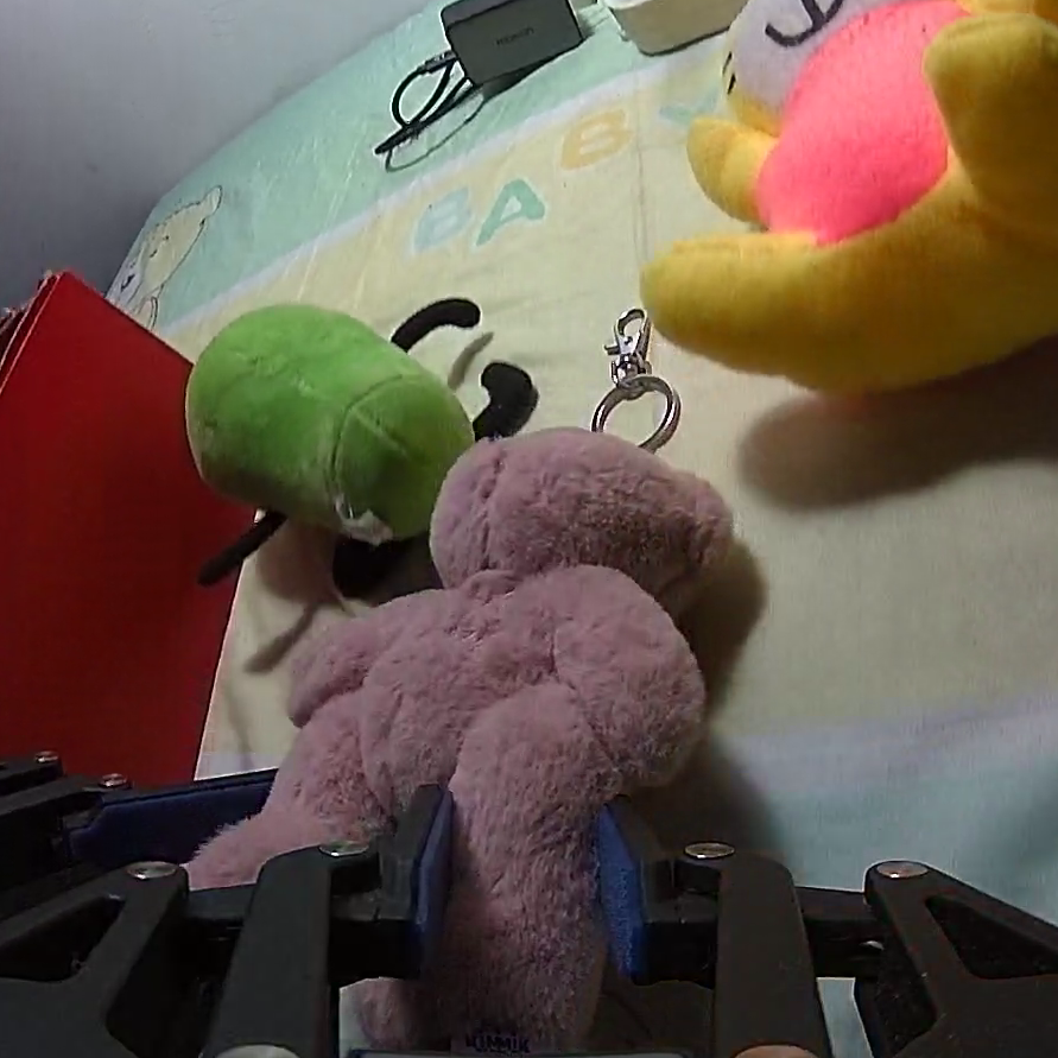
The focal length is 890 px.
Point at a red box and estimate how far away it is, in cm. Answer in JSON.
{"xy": [62, 623], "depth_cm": 28.1}
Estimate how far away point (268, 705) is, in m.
0.306
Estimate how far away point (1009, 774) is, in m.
0.159
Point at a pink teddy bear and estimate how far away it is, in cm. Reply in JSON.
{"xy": [544, 688], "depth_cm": 14.2}
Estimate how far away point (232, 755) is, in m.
0.308
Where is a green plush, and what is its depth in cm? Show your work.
Position in the image: (314, 420)
Edge pixels: (292, 518), (361, 323)
Size in pixels = √((361 − 292)² + (518 − 323)²) = 207 px
Real size ≈ 6.6 cm
Depth = focal length × real size ÷ size in pixels = 890 × 6.6 ÷ 207 = 28.4 cm
